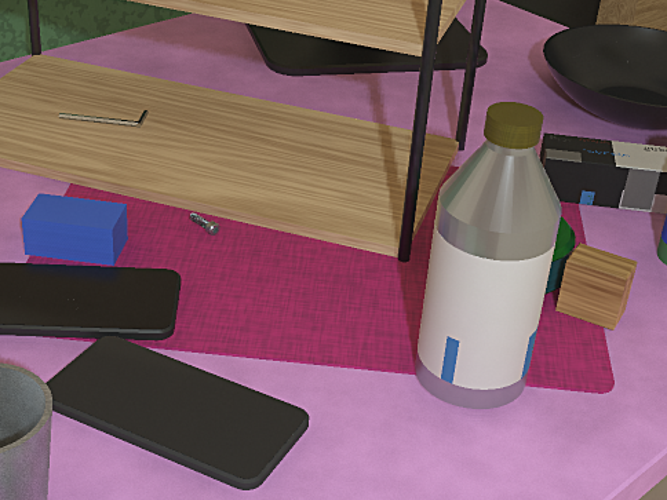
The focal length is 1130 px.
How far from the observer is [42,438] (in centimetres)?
49.8

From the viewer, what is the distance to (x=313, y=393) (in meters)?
0.67

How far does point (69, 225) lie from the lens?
751 mm

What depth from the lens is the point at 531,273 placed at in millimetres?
617

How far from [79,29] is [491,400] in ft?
2.44

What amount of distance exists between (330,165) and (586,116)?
0.896 ft

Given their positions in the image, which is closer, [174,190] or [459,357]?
[459,357]

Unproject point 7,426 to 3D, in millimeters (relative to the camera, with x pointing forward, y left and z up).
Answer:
(541, 155, -84)

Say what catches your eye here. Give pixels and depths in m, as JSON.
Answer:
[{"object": "block", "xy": [596, 285], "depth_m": 0.730}, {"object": "hex key", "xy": [106, 120], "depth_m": 0.919}]

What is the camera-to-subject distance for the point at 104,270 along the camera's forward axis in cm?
74.4

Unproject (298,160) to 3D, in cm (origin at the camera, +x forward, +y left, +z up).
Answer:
(89.2, 2.7, 7.0)

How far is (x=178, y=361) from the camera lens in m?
0.67

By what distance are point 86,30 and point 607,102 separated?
1.892 ft

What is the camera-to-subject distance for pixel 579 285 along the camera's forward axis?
736 mm

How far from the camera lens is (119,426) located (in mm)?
621

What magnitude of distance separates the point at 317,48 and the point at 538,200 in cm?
52.3
